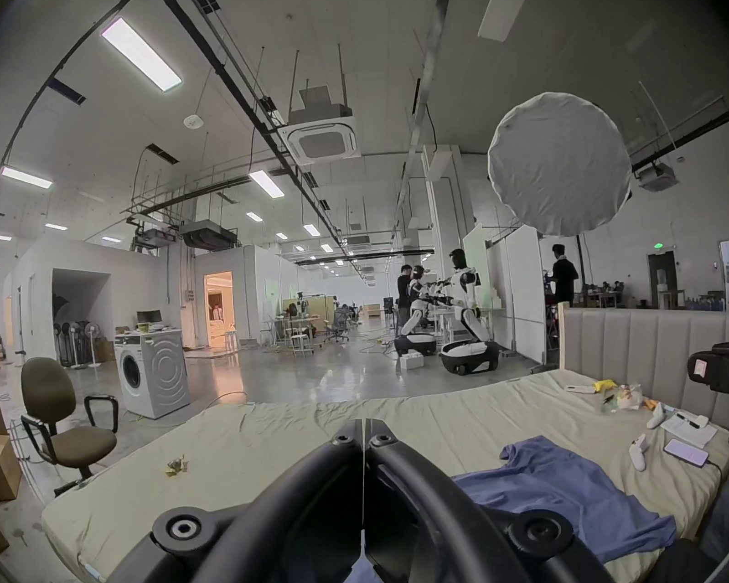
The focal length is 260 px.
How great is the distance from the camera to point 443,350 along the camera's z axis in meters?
3.217

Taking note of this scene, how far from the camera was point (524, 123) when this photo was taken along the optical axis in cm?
97.9

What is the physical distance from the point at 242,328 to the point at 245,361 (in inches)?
88.81

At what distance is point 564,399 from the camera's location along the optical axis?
813 mm

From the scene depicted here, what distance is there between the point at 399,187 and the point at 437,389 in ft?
23.303

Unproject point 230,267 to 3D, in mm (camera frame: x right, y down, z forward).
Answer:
(-4072, -770, 7262)

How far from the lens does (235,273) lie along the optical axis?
7241 millimetres

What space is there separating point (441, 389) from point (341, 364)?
213.6 cm

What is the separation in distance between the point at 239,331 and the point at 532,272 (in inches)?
288.51

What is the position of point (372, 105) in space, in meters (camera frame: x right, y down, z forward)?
(0.185, -4.067, 4.773)

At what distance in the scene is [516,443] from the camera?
584mm

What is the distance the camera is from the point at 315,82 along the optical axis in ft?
13.021

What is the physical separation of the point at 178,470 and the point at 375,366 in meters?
3.613

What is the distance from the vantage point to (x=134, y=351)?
1.776 m

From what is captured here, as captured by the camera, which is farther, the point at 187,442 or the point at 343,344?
the point at 343,344

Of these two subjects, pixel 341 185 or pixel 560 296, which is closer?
pixel 560 296

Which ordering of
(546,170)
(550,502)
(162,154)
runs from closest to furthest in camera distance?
(550,502) < (546,170) < (162,154)

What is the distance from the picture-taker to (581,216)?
111.2 centimetres

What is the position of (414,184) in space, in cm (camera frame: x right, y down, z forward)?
(153.3, -332.2, 756.4)

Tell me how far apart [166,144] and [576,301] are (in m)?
9.244

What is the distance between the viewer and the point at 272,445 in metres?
0.771

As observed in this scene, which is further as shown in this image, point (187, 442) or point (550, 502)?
point (187, 442)

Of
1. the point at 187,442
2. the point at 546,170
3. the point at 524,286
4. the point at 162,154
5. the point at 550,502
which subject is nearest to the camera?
the point at 550,502
